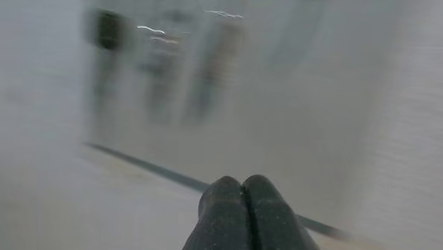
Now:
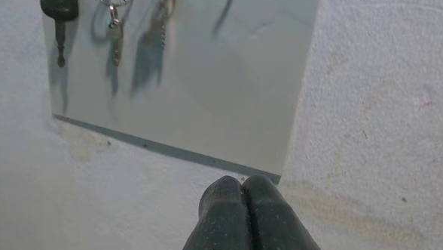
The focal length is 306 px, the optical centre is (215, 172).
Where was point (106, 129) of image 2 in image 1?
[145, 162]
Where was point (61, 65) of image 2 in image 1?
[102, 94]
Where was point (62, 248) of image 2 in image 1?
out of view
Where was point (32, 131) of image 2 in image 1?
[66, 157]
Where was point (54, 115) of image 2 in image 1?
[91, 143]
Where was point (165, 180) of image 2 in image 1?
hidden
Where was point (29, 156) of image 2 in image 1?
[61, 182]
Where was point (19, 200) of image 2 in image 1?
[48, 225]
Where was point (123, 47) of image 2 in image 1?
[171, 80]
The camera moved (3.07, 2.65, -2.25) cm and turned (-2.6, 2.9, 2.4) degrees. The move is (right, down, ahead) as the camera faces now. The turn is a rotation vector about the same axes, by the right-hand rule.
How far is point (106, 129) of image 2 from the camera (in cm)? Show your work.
In image 1: (145, 162)
Lens distortion: small
Without the rotation = (145, 162) rotated by (2.6, -2.9, -2.4) degrees = (128, 151)
Parallax in x = 128 − 106 = 22 px
Pixels from centre = 128 − 215 = -87 px
Depth = (focal length × move right − pixels from centre × move ahead) ÷ parallax = (306 × 3.07 − (-87) × (-2.25)) ÷ 22 = (939.42 − 195.75) ÷ 22 = 743.67 ÷ 22 = 33.8 cm
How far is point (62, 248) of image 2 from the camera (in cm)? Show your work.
In image 1: out of view, so can't triangulate
Depth by eye ≈ 46.0 cm
